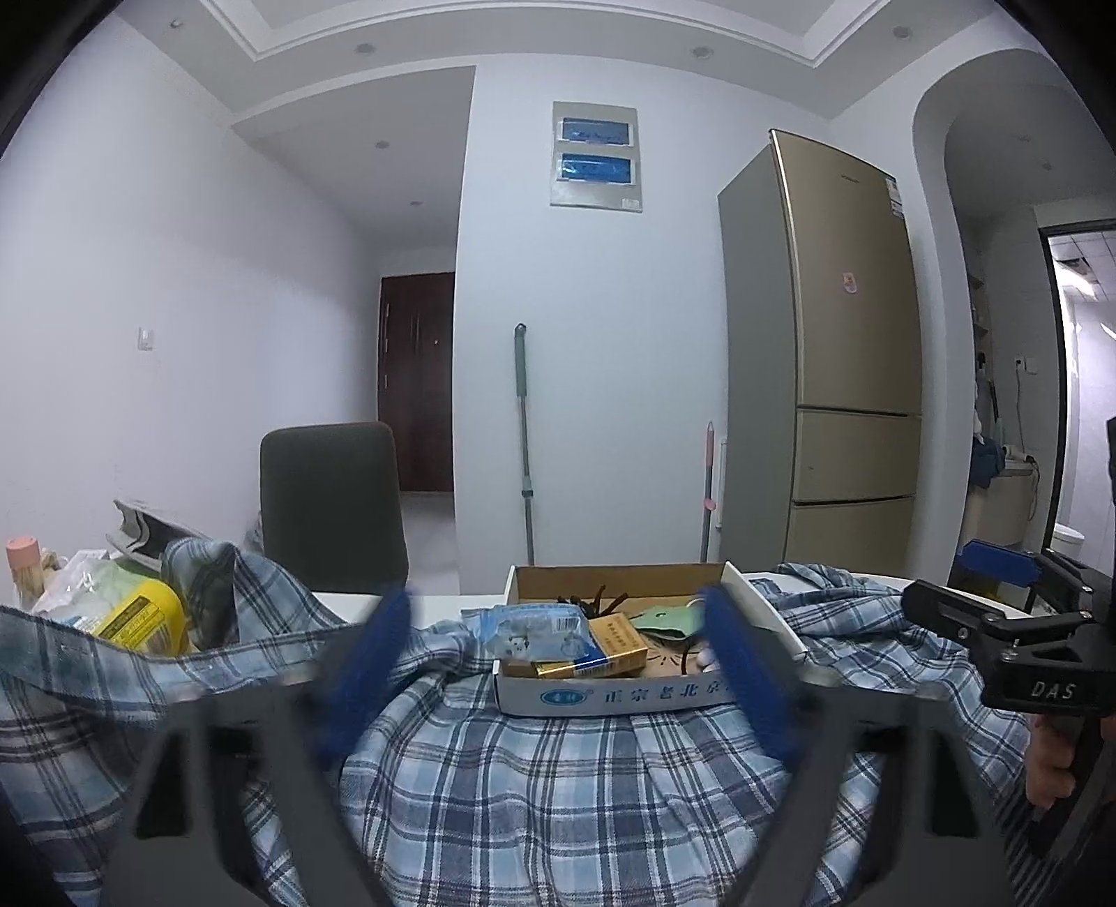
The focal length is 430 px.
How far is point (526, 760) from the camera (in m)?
0.232
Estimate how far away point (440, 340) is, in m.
3.817
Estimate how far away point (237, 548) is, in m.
0.221
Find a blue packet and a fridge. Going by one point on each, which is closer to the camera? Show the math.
Blue packet: at (540, 631), depth ~ 28.9 cm
Fridge: at (819, 272), depth ~ 88.2 cm
Comparison: 28.9 < 88.2
Answer: blue packet
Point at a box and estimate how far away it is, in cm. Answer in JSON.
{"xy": [660, 688], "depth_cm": 26.9}
